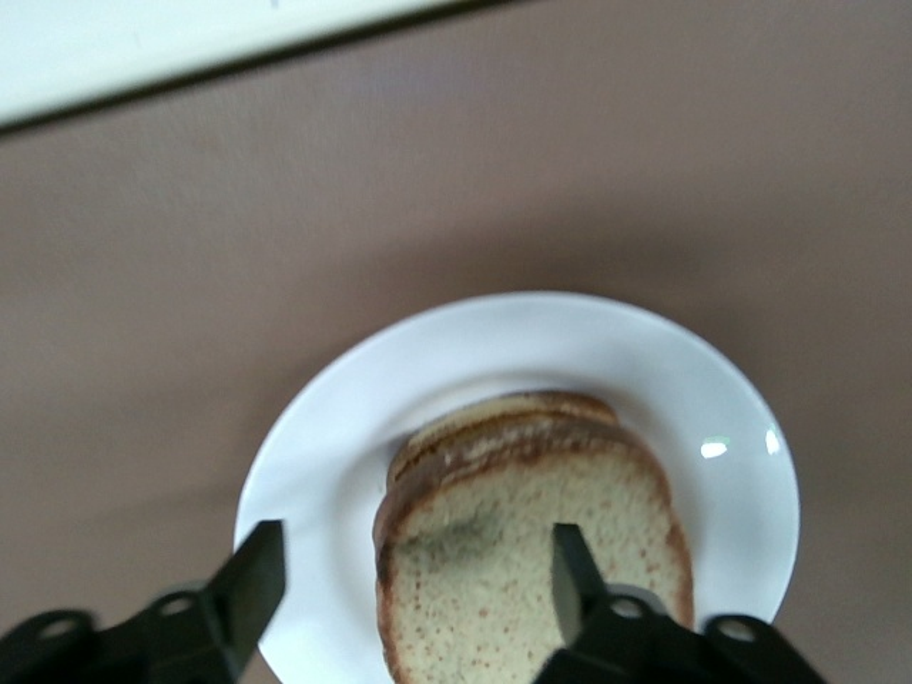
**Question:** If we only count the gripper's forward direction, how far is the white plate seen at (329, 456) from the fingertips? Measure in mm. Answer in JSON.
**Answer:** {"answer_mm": 46}

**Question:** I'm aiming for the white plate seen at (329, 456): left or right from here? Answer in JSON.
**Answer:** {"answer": "left"}

